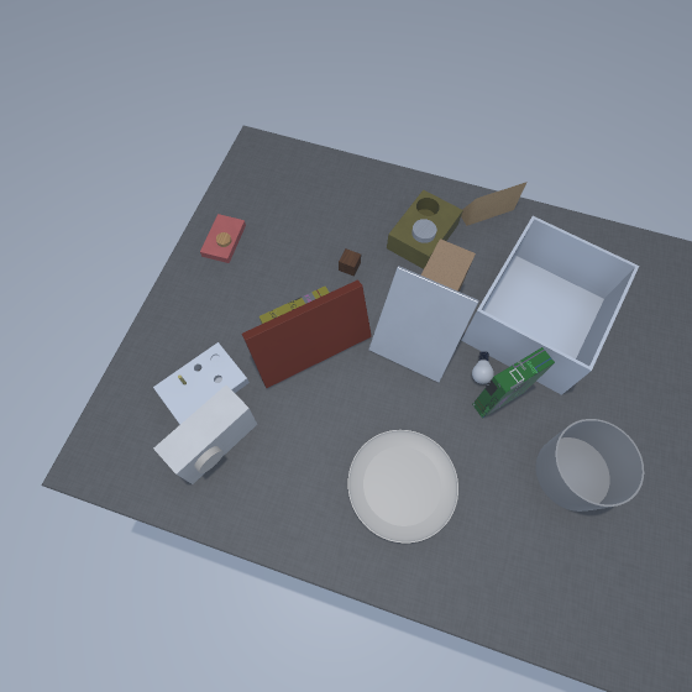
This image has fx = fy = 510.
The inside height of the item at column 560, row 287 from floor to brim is 89 millimetres.
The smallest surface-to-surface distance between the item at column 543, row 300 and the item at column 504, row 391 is 13 millimetres.
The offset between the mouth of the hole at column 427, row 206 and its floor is 28 millimetres.
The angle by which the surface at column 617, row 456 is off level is 87 deg.
